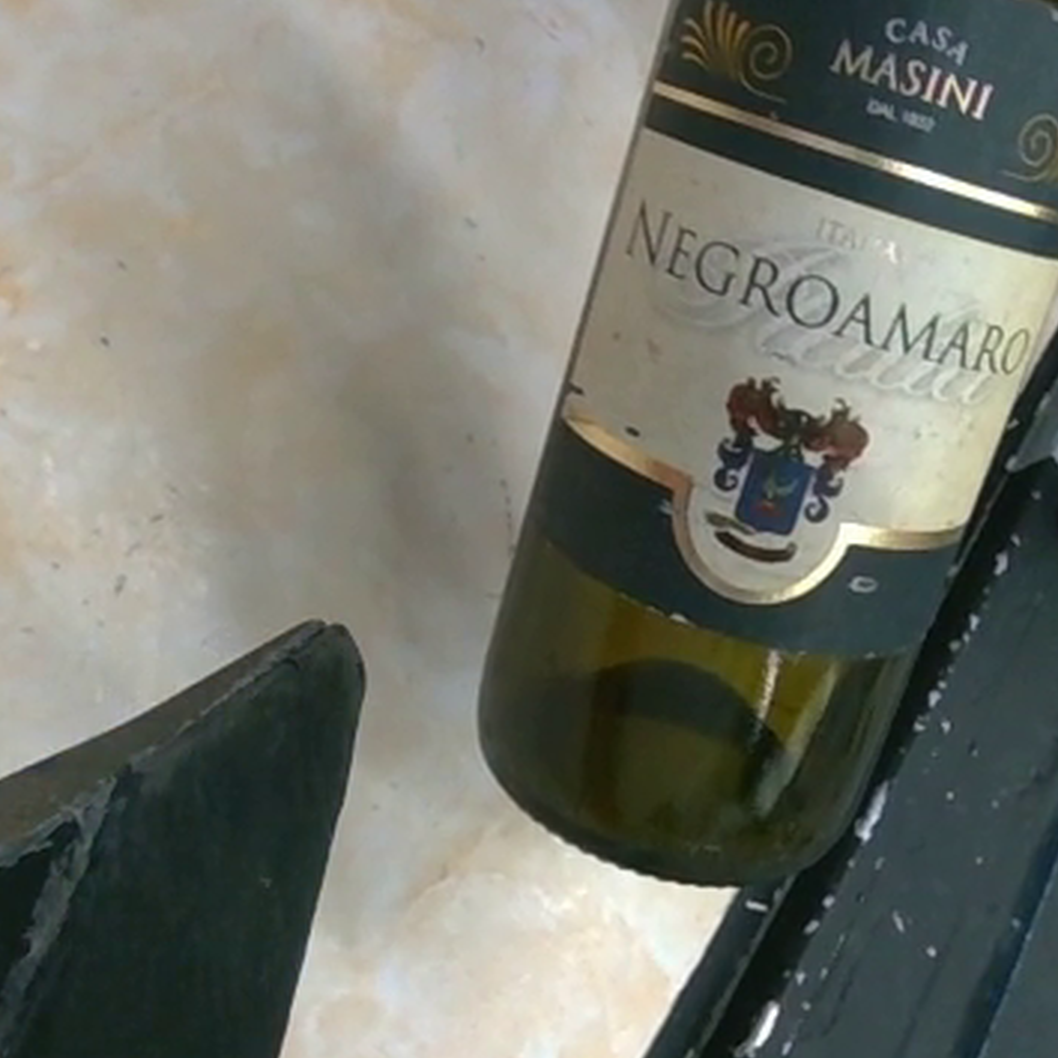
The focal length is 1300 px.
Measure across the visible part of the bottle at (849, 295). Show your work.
Physical span ≈ 6.9 cm
Endpoints: (608, 225), (1035, 349)
Span in the image = √((1035 − 608)² + (349 − 225)²) = 445 px
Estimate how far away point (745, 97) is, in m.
0.182
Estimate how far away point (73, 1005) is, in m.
0.085
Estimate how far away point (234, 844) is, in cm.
11.2
